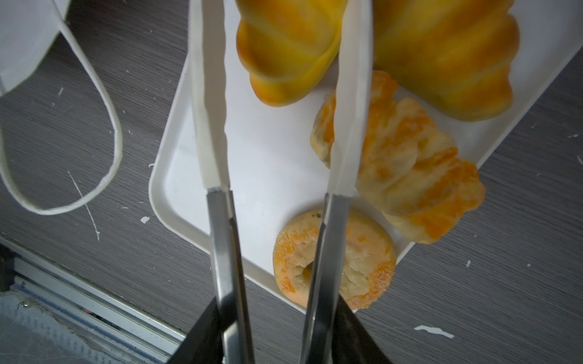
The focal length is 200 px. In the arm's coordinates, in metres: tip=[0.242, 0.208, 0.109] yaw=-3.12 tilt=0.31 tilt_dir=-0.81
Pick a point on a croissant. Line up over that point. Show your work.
Croissant: pixel (424, 186)
Where the gripper would land: (295, 229)
Error right in the picture ~ 0.076 m
Error up in the picture ~ 0.042 m
Picture right, in the arm's axes = (cos(yaw), sin(yaw)) = (cos(-3.12), sin(-3.12)) = (-1.000, -0.022)
Picture up, in the arm's axes = (-sin(yaw), cos(yaw)) = (0.022, -1.000)
Move = error right * picture right + error up * picture up = 0.076 * (-1.000, -0.022) + 0.042 * (0.022, -1.000) = (-0.075, -0.044) m
Target = tip + move = (0.242, 0.208) + (-0.075, -0.044) = (0.167, 0.164) m
Length of the move = sqrt((-0.075)**2 + (-0.044)**2) = 0.087 m
Lined up before the move (within 0.02 m)? 0.087 >= 0.02, so no
